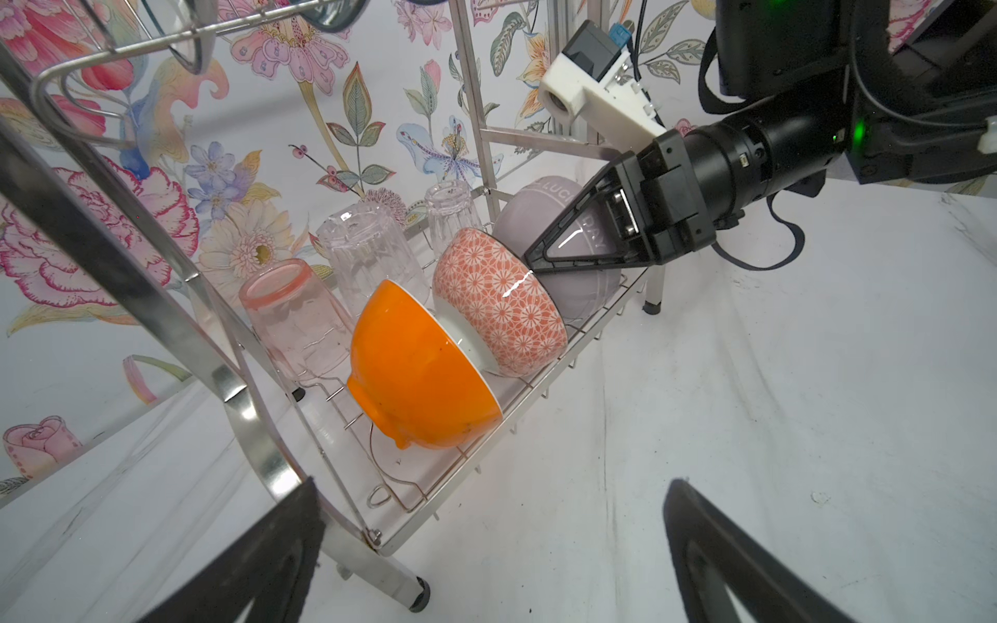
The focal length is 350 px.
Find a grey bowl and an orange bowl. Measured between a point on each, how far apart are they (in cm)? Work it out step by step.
Grey bowl: at (517, 216), depth: about 26.7 cm
Orange bowl: at (421, 377), depth: about 20.1 cm
Difference in the image plane: about 11.7 cm
Depth difference = 26.7 - 20.1 = 6.6 cm
Total distance = sqrt(difference in the image plane^2 + depth difference^2) = sqrt(11.7^2 + 6.6^2) = 13.4 cm
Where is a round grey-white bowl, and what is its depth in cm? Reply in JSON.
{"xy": [582, 294], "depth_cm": 25.8}
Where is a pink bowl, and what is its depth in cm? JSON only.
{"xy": [499, 302], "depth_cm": 21.9}
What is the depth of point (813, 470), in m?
0.237
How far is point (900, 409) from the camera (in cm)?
25.4
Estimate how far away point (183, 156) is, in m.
0.390
